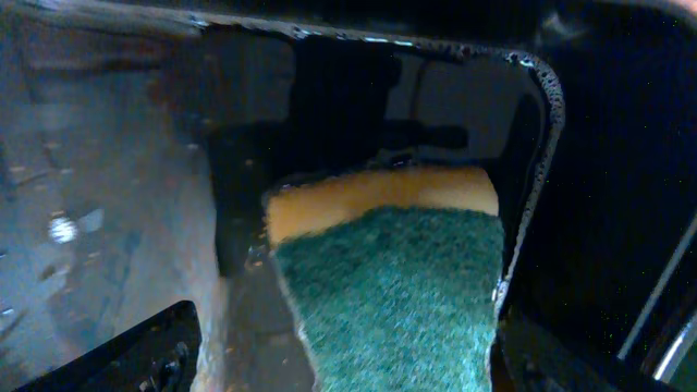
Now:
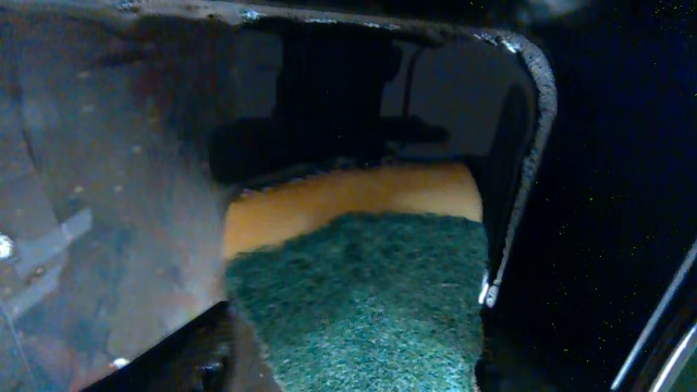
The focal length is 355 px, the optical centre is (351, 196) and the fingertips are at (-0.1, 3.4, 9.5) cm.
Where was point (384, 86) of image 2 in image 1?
[389, 93]
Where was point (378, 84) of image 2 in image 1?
[384, 92]
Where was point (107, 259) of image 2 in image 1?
[113, 260]
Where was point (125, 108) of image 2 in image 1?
[138, 112]
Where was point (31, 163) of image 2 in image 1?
[47, 164]
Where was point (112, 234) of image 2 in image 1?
[120, 235]
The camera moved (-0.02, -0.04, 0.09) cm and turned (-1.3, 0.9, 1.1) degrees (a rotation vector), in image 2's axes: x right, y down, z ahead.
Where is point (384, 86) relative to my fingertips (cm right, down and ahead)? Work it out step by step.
Match in image 1: (389, 93)
Lens distortion: small
Without the rotation = (389, 93) rotated by (1.3, -0.9, -1.1) degrees = (382, 84)
Disparity in x = 382 − 384 = -2 px, too small to triangulate
Depth by eye ≈ 7.9 cm
Right of the camera = (x − centre x) × depth ÷ focal length = (384 − 351) × 7.9 ÷ 355 = 0.7 cm
Down from the camera = (y − centre y) × depth ÷ focal length = (86 − 196) × 7.9 ÷ 355 = -2.4 cm
From the fingertips = (right, down, depth) − fingertips = (0.7, -2.4, 7.9) − (-0.1, 3.4, 9.5) = (0.8, -5.8, -1.6) cm
Between the fingers? no
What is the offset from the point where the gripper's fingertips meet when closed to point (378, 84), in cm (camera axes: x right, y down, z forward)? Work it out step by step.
Match in image 1: (384, 92)
Lens distortion: small
Without the rotation = (384, 92) rotated by (1.3, -0.9, -1.1) degrees = (377, 83)
Disparity in x = 377 − 378 = -1 px, too small to triangulate
Depth by eye ≈ 7.8 cm
Right of the camera = (x − centre x) × depth ÷ focal length = (378 − 351) × 7.8 ÷ 355 = 0.6 cm
Down from the camera = (y − centre y) × depth ÷ focal length = (84 − 196) × 7.8 ÷ 355 = -2.5 cm
From the fingertips = (right, down, depth) − fingertips = (0.6, -2.5, 7.8) − (-0.1, 3.4, 9.5) = (0.7, -5.9, -1.7) cm
Between the fingers? no
